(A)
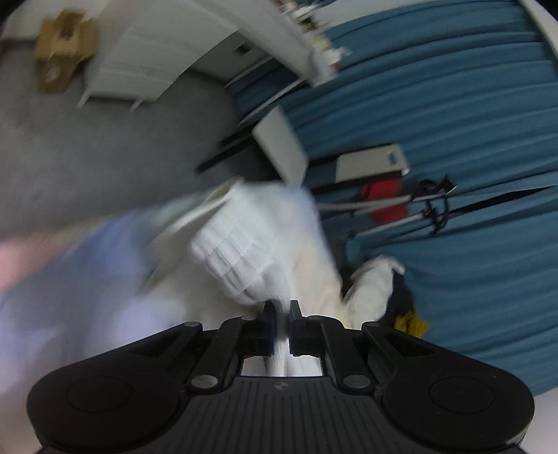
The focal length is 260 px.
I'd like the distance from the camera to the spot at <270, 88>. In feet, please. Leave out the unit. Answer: 5.3
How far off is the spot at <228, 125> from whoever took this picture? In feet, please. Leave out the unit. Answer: 5.7
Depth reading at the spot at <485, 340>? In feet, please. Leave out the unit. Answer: 4.5
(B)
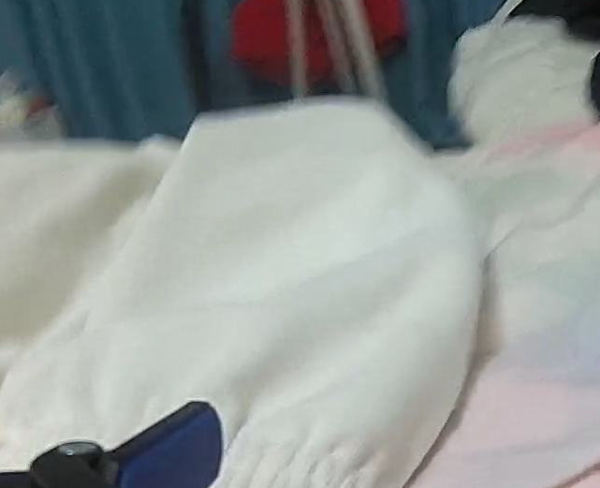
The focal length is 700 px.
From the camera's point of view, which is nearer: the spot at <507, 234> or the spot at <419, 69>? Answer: spot at <507, 234>
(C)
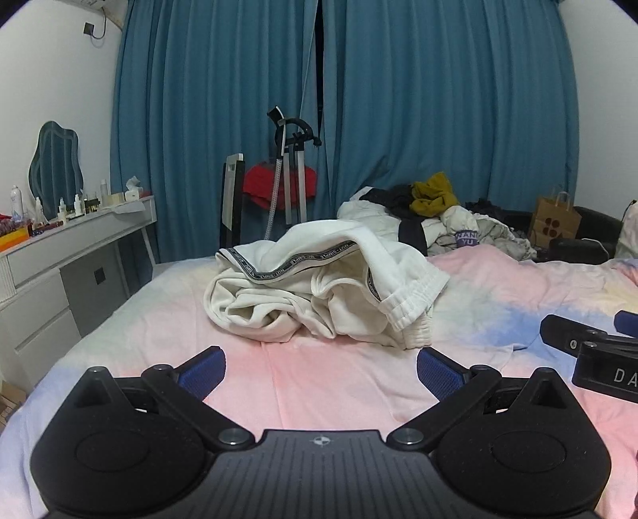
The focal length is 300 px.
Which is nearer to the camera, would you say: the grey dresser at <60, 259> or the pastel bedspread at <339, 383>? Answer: pastel bedspread
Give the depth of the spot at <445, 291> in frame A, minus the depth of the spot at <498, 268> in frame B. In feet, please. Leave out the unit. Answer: 3.5
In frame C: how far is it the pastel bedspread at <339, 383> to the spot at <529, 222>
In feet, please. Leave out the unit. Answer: 6.1
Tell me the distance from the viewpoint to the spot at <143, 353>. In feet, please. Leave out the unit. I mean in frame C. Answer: 1.2
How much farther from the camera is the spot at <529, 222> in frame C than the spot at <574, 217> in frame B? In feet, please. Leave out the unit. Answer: 3.7
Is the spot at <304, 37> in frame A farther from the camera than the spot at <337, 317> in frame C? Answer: yes
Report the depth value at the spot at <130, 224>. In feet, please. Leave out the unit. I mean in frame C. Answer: 4.6
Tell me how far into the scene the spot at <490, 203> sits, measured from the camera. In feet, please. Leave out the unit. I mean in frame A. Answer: 4.0
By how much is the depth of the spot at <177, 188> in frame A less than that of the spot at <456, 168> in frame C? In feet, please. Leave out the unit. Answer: 0.9
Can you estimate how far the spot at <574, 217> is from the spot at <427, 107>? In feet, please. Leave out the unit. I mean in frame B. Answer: 4.0
